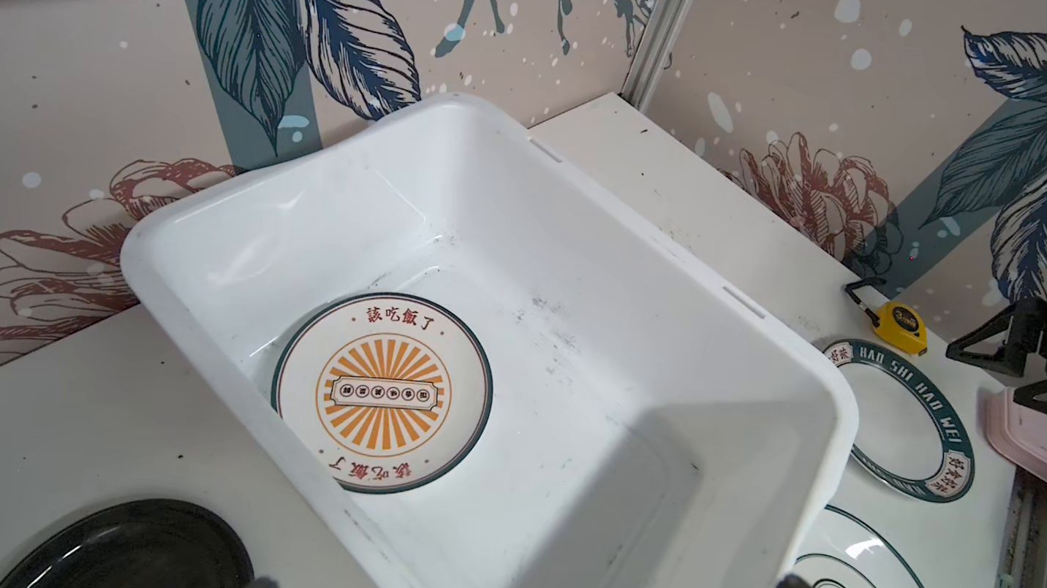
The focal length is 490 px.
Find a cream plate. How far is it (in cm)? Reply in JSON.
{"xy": [383, 380], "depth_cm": 42.6}
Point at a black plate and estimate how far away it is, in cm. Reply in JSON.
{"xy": [125, 581], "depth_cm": 31.7}
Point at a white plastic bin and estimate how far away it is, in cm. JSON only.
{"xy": [583, 566], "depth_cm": 39.0}
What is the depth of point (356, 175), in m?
0.409
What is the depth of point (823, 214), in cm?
74.9
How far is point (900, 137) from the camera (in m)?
0.635
